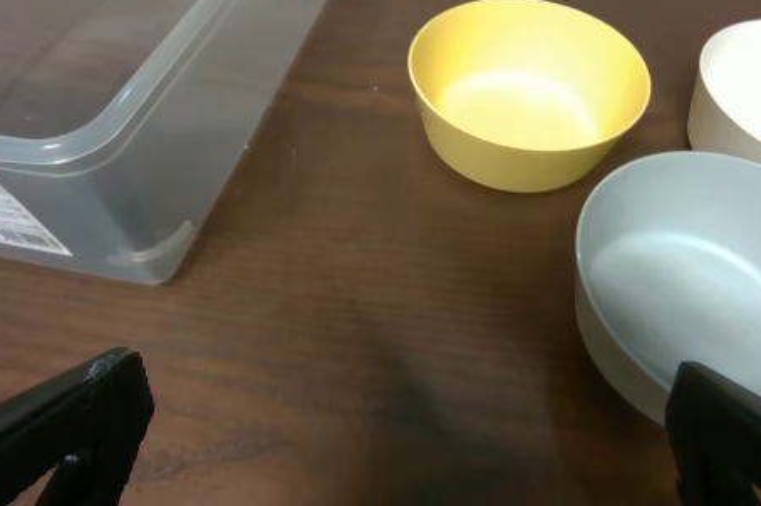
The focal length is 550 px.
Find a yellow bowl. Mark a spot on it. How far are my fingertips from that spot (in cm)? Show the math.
Where the fingertips would meet: at (399, 401), depth ≈ 9.5 cm
Yellow bowl: at (530, 76), depth ≈ 32.5 cm
Ahead = object depth - fingertip depth = 32.5 - 9.5 = 23.0 cm
Right of the fingertips ≈ 7.8 cm
Down from the fingertips ≈ -11.0 cm
Straight-line distance = √(ahead² + right² + down²) = √(23.0² + 7.8² + (-11.0)²) = 26.7 cm
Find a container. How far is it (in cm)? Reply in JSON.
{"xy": [91, 27], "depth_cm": 36.5}
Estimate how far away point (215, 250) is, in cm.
25.4
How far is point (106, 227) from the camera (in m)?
0.185
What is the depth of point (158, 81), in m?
0.176
